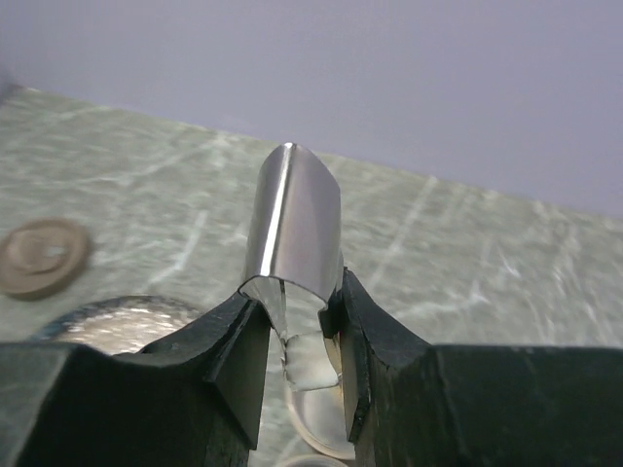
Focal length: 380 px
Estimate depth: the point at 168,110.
~66.8 cm.
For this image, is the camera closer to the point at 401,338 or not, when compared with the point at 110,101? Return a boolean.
True
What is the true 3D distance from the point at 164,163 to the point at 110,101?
~20.7 cm.
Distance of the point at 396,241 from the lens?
~53.2 cm.
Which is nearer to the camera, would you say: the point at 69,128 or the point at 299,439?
The point at 299,439.
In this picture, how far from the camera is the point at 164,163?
~60.6 cm.
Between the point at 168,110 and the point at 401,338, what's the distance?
~69.1 cm.
